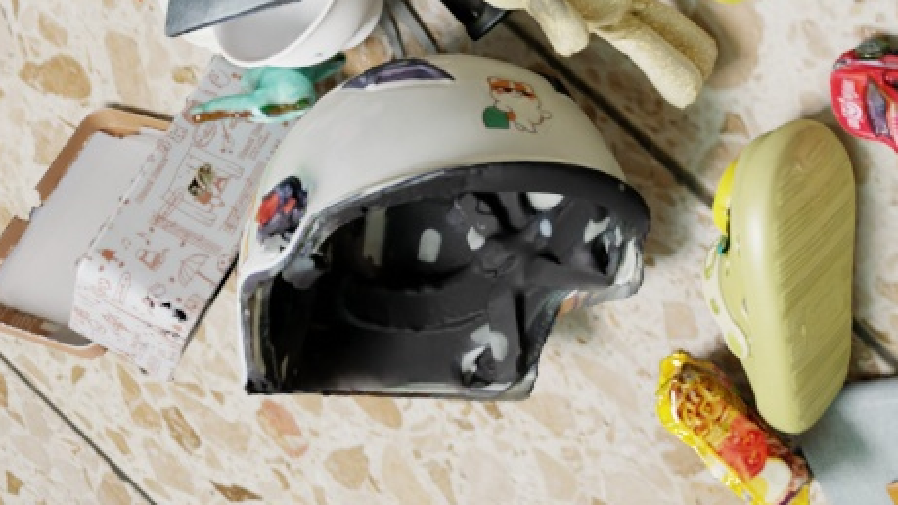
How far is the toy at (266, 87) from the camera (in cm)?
107.7
